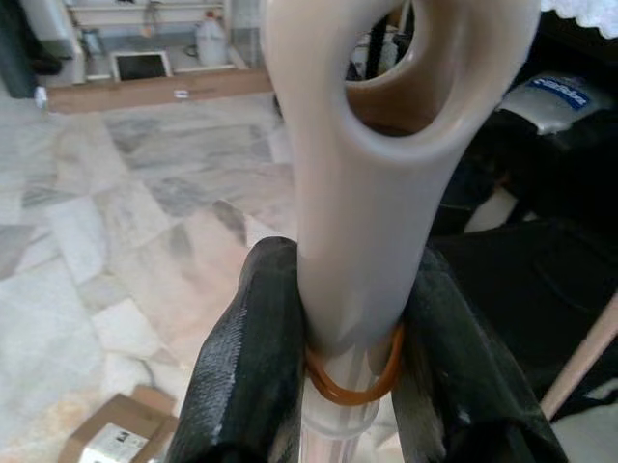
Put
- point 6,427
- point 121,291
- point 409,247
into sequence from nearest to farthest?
point 409,247, point 6,427, point 121,291

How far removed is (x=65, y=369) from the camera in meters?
0.883

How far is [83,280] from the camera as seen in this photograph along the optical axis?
3.428 feet

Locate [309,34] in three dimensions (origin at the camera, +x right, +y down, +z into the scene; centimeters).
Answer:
(-0.1, -2.9, 5.9)

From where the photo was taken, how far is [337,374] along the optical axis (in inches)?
2.93

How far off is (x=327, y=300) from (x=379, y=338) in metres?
0.013

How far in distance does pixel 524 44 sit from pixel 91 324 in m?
1.100

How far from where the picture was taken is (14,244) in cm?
110.7

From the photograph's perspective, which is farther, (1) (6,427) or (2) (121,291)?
(2) (121,291)

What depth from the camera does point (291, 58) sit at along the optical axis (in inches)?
2.44

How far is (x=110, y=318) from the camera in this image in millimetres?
974

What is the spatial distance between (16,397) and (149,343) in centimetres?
27.4

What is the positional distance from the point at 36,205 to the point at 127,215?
288mm

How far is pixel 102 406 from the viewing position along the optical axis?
817mm

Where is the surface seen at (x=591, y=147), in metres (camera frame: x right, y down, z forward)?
(0.641, -0.191, 0.908)

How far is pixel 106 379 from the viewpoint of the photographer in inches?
34.54

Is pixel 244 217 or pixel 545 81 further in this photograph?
pixel 244 217

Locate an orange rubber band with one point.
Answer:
(350,395)
